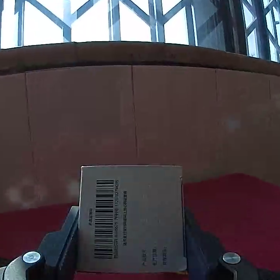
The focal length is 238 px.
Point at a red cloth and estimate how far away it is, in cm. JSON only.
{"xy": [267, 220], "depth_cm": 30.7}
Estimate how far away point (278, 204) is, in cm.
34.7
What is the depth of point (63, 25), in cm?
56.1
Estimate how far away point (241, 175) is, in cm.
50.1
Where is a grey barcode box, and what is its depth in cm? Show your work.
Position in the image: (133, 217)
Endpoints: (77, 219), (184, 218)
Apparent size = √((184 - 77)² + (219 - 218)²) = 107 px
Physical size ≈ 4.6 cm
Distance from the camera = focal length · physical size / apparent size = 238 · 4.6 / 107 = 10.2 cm
